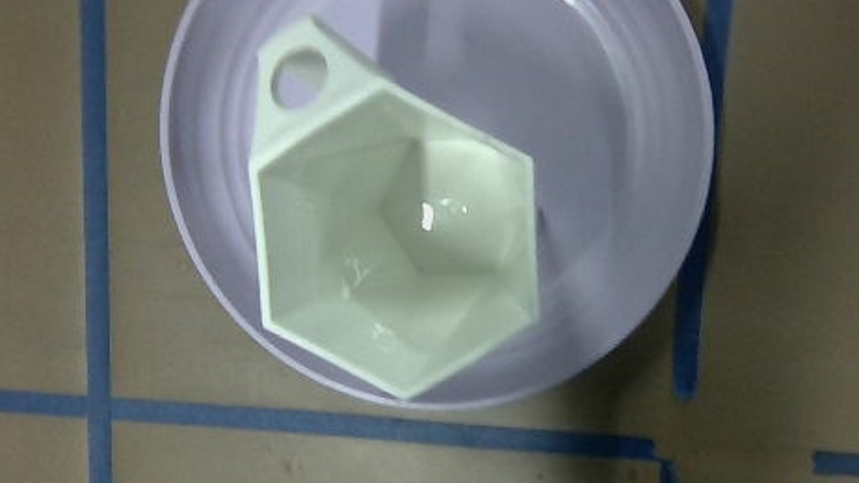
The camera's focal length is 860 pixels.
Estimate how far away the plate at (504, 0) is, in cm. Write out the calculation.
Physical size ≈ 20.0 cm
Opposite edges: (162, 131), (713, 131)
Size in pixels = 713 - 162 = 551 px
Distance from the camera = focal length × physical size / size in pixels = 860 × 20.0 / 551 = 31.2 cm
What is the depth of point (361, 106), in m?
0.239
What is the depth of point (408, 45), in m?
0.323
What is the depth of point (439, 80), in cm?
32.4
